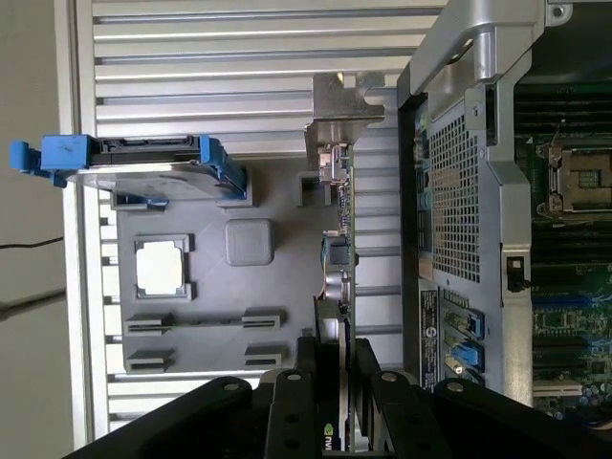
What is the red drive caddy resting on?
The drive caddy is blue, not red, and it rests on a grey holder.
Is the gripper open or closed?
Closed on a card
Report the depth value at the spot at (29, 362). Reply in plain English.
The distance from the camera to the spot at (29, 362) is 122.6cm.
Can you tell how far the spot at (49, 53) is from the camera? Reply in plain English.
Relative to the camera, the spot at (49, 53) sits at a depth of 121.0cm.
Find the real distance, not the image one, between the spot at (557, 306) and the spot at (193, 107). Reply in plain English.
The distance of the spot at (557, 306) from the spot at (193, 107) is about 40.3cm.
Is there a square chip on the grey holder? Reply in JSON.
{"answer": "yes"}
The spot at (193, 107) is further than the gpu seen at (338, 239) by how much? Reply in plain English.
The spot at (193, 107) sits deeper in the scene than the gpu seen at (338, 239), by 20.5cm.
